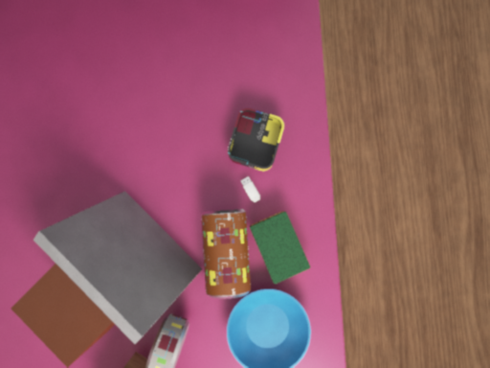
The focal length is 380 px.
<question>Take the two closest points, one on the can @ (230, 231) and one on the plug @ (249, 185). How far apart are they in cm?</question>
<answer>2.4</answer>
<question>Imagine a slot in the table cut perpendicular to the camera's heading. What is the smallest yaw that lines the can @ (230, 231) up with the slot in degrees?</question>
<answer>86</answer>
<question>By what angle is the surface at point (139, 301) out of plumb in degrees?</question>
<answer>27</answer>
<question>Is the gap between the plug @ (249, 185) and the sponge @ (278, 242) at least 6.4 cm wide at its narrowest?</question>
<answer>Nope</answer>
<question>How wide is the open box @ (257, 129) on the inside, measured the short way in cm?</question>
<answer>6.6</answer>
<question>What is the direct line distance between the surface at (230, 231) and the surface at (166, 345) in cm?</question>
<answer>17.2</answer>
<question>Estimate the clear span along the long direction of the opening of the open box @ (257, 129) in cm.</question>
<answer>7.7</answer>
